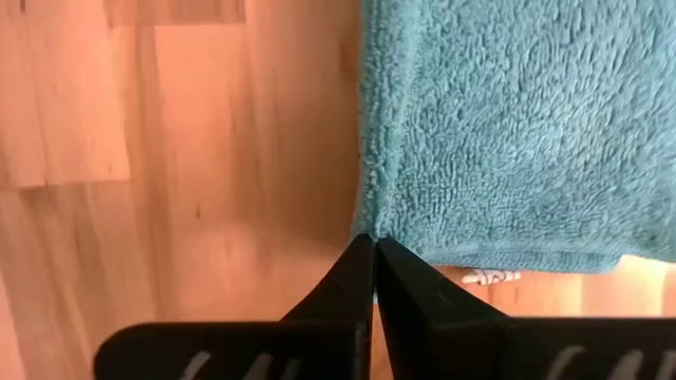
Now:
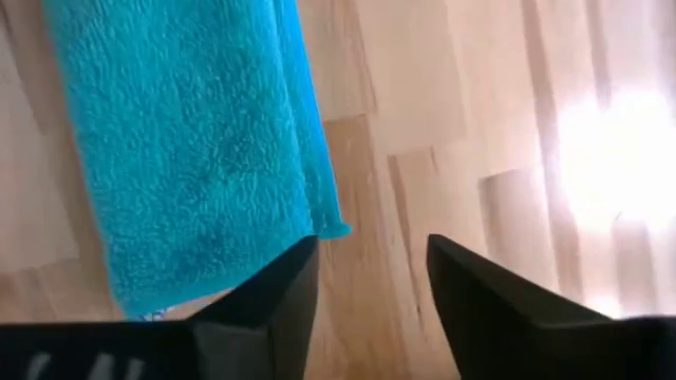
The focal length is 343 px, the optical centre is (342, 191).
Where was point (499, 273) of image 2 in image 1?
on the gripper
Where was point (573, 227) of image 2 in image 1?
out of view
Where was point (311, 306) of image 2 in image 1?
on the gripper
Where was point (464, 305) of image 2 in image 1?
on the gripper
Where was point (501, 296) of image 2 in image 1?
on the gripper
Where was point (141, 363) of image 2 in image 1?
on the gripper
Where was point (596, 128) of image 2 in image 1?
out of view
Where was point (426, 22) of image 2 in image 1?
out of view
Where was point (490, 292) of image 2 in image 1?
on the gripper
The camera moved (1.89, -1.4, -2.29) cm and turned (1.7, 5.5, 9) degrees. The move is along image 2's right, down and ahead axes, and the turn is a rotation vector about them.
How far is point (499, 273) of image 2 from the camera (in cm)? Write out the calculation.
Match in image 1: it moves with the camera, so can't triangulate
Estimated depth: about 7.7 cm
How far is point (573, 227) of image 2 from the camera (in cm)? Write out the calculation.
Match in image 1: out of view, so can't triangulate
Estimated depth: about 19.9 cm
